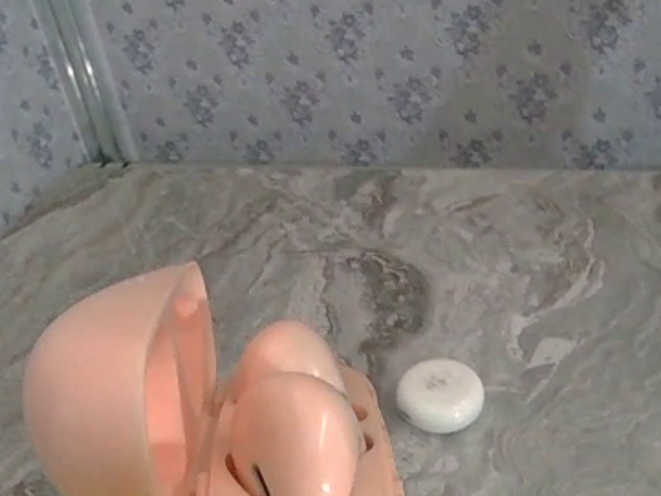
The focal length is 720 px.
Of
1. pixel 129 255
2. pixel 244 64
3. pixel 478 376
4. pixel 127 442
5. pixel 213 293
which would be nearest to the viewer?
pixel 127 442

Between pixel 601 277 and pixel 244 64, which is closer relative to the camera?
pixel 601 277

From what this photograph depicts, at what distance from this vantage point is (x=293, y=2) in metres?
0.700

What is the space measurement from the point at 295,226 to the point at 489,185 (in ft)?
0.555

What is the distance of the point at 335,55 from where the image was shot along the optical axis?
0.718 m

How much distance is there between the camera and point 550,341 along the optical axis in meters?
0.458

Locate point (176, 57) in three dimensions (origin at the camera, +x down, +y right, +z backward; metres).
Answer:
(-0.203, -0.165, -0.769)

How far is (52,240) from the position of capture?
2.136 ft

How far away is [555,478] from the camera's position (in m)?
0.373

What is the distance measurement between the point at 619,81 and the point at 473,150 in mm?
146

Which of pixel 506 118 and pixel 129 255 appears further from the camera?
pixel 506 118

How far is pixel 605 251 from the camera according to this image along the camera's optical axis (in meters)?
0.527

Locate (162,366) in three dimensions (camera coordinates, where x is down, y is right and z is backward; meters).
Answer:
(0.013, -0.018, -0.074)

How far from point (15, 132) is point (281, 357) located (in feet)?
2.410

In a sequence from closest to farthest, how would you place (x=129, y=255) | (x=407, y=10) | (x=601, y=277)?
(x=601, y=277) → (x=129, y=255) → (x=407, y=10)

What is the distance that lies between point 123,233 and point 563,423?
1.362ft

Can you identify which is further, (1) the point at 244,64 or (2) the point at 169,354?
(1) the point at 244,64

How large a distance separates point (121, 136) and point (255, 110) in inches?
7.00

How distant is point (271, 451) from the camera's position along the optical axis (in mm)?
63

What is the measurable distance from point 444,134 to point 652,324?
328 mm

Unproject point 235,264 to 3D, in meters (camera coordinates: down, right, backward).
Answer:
(0.014, -0.077, -0.577)

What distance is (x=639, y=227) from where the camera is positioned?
545 mm

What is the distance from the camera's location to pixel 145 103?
32.07 inches
